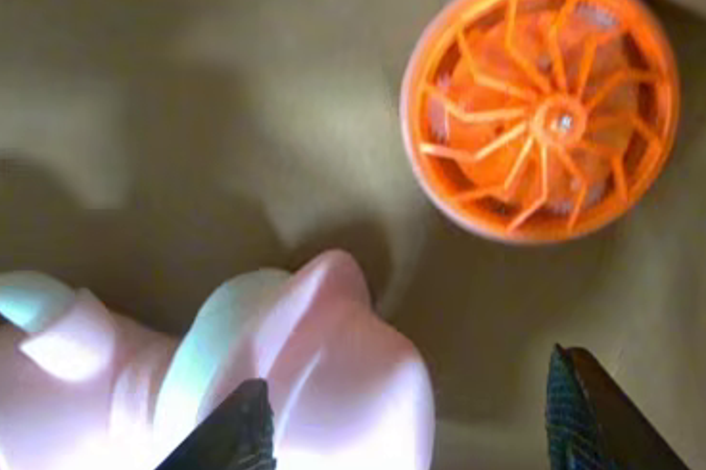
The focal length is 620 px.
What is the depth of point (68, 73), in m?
0.14
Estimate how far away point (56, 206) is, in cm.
14.7
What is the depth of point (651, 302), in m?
0.15
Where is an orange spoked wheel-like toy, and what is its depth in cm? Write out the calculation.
Position in the image: (541, 87)
Edge pixels: (401, 105), (678, 105)
Size in the image = 678 - 401 = 277 px
Real size ≈ 5.1 cm
Depth = focal length * real size / size in the image = 620 * 5.1 / 277 = 11.4 cm
